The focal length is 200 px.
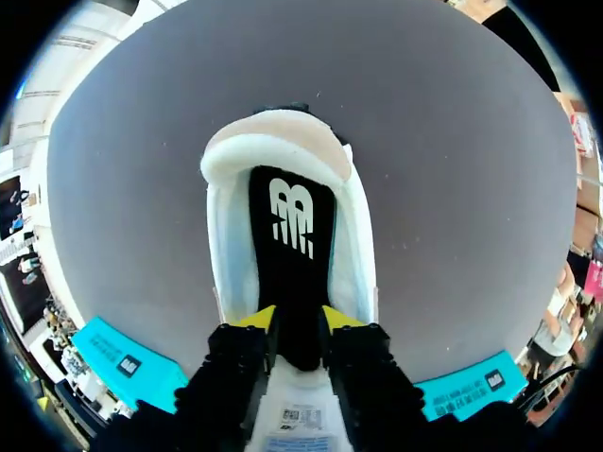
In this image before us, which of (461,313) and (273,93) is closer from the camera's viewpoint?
(273,93)

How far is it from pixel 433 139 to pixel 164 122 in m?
0.281

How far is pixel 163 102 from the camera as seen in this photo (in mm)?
157

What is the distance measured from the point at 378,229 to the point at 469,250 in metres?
0.127

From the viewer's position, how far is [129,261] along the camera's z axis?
0.714 feet

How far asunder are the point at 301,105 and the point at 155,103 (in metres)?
0.179

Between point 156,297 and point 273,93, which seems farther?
point 156,297

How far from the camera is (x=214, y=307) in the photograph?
217 millimetres

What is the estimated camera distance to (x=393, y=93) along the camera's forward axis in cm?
14.1

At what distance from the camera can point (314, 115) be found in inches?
6.10

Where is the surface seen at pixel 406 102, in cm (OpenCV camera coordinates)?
(9.9, -11.6, 14.2)

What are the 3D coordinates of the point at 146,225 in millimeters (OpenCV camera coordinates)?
(-195, -2, 197)

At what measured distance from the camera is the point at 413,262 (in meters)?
0.180

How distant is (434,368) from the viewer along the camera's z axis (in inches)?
8.86

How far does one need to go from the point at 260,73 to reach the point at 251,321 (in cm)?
20.2

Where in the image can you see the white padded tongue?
(277, 150)

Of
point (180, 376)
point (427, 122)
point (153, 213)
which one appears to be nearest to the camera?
point (427, 122)

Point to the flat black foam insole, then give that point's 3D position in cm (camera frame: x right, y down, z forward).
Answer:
(293, 236), at (-0.6, 0.8, 13.9)

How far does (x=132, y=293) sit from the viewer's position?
0.774ft
